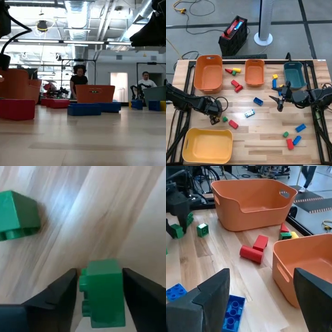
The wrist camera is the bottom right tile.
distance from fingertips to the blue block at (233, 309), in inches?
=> Roughly 7 inches.
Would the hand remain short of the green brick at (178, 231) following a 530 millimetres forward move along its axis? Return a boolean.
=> false
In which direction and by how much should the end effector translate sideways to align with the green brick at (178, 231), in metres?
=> Around 0.21 metres to the left.
